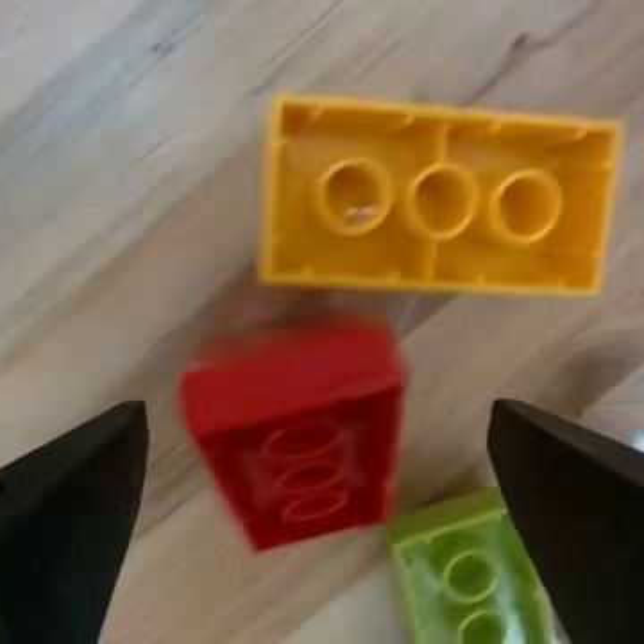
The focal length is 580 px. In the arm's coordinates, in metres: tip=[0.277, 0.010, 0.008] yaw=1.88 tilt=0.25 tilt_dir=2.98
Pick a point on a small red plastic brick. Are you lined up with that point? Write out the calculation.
Small red plastic brick: pixel (296, 435)
Going straight down, the gripper lands at: (329, 428)
Error right in the image ≈ -0.009 m
Error up in the image ≈ 0.003 m
Image right, in the arm's axes = (cos(yaw), sin(yaw)) = (cos(1.88), sin(1.88)) = (-0.304, 0.953)
Image up, in the arm's axes = (-sin(yaw), cos(yaw)) = (-0.953, -0.304)
Move = error right · image right + error up · image up = -0.009 · (-0.304, 0.953) + 0.003 · (-0.953, -0.304) = (0.000, -0.009) m
Target = tip + move = (0.277, 0.010) + (0.000, -0.009) = (0.277, 0.001) m
Length of the move = √(0.000² + (-0.009)²) = 0.009 m
Lined up (within 0.02 m)? 0.009 < 0.02, so yes
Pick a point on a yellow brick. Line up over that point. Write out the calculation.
Yellow brick: pixel (442, 194)
Going straight down, the gripper lands at: (329, 428)
Error right in the image ≈ 0.020 m
Error up in the image ≈ 0.043 m
Image right, in the arm's axes = (cos(yaw), sin(yaw)) = (cos(1.88), sin(1.88)) = (-0.304, 0.953)
Image up, in the arm's axes = (-sin(yaw), cos(yaw)) = (-0.953, -0.304)
Move = error right · image right + error up · image up = 0.020 · (-0.304, 0.953) + 0.043 · (-0.953, -0.304) = (-0.047, 0.006) m
Target = tip + move = (0.277, 0.010) + (-0.047, 0.006) = (0.230, 0.016) m
Length of the move = √((-0.047)² + 0.006²) = 0.047 m
Lined up before moving (within 0.02 m)? 0.047 ≥ 0.02, so no
